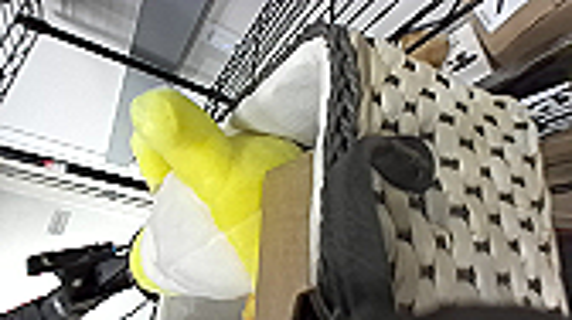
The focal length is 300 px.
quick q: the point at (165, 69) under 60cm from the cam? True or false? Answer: false
